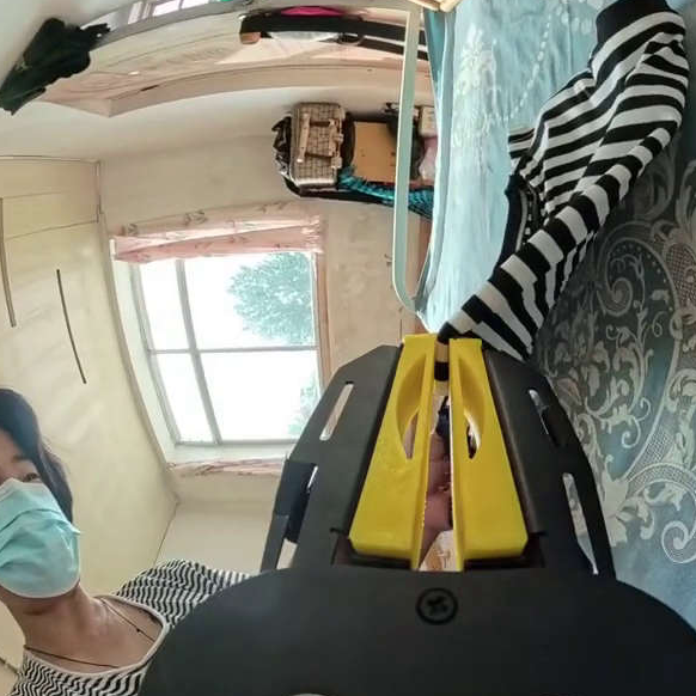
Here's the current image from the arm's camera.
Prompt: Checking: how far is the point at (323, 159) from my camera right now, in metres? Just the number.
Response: 2.217

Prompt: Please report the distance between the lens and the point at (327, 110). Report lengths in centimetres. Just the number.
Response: 207.6

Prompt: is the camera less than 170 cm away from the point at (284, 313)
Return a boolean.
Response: false

